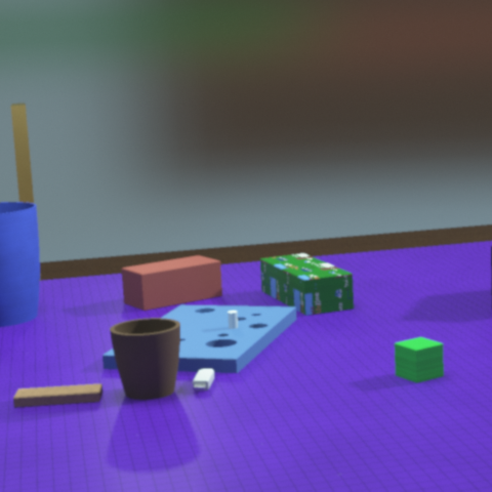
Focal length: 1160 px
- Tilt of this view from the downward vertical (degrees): 80
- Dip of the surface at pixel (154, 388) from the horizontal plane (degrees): 78
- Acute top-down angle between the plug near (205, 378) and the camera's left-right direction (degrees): 83
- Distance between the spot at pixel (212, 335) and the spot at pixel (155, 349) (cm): 13.8
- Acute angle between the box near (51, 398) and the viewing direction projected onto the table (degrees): 89
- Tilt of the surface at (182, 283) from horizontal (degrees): 90
